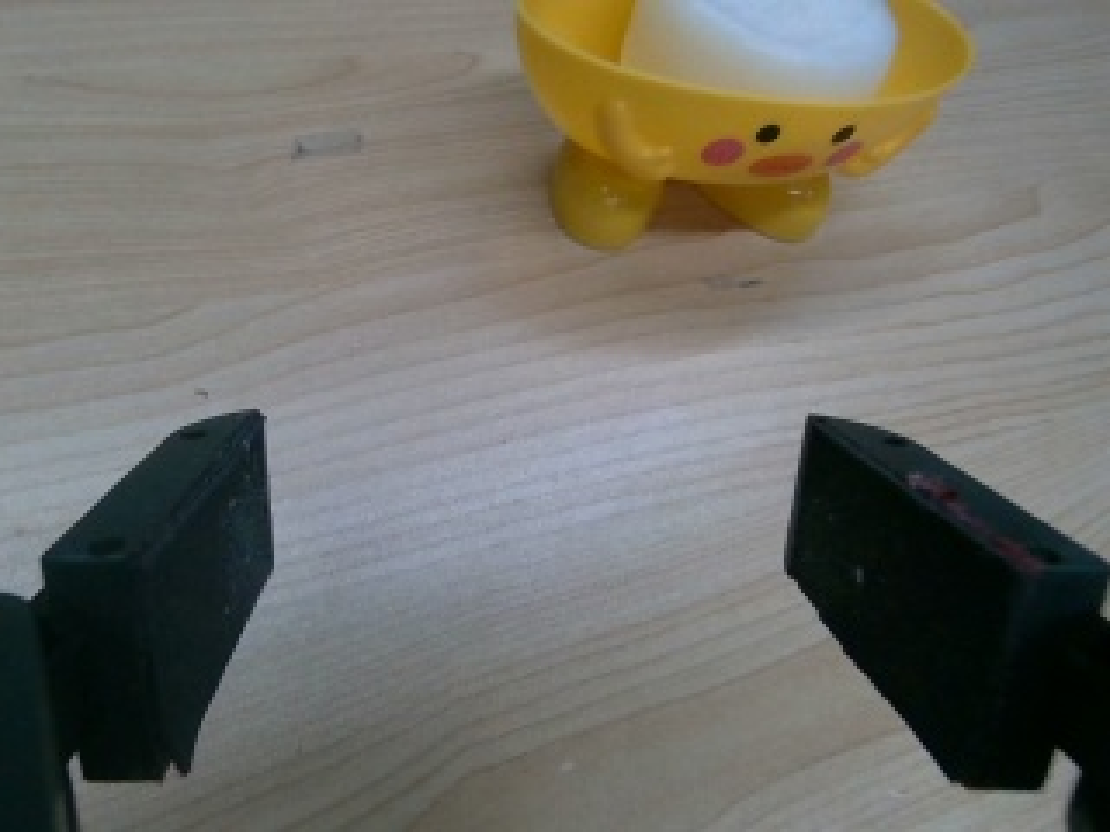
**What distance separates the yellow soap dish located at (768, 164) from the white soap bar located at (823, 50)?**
1.1 inches

